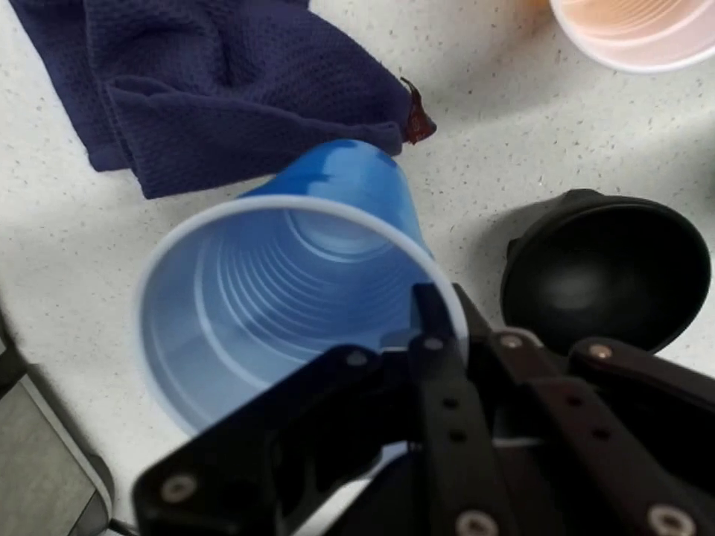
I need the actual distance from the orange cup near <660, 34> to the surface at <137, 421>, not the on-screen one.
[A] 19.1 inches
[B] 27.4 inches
A

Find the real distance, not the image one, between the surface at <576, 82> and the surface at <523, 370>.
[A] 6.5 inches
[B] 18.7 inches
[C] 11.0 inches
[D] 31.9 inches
C

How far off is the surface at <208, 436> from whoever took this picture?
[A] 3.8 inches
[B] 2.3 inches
A

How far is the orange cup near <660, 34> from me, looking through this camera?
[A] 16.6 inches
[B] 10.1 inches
B

